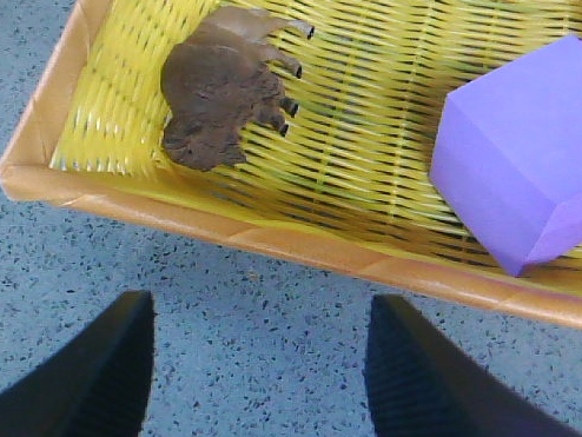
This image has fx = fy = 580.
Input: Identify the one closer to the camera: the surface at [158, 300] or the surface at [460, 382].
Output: The surface at [460, 382].
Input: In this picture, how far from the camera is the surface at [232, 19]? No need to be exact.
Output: About 27 centimetres.
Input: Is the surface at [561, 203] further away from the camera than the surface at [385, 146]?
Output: No.
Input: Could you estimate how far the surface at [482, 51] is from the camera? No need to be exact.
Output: About 30 centimetres.
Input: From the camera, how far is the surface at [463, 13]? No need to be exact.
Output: About 31 centimetres.
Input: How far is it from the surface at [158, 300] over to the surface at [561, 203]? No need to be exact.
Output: About 17 centimetres.
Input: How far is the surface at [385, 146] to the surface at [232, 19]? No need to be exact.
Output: About 9 centimetres.
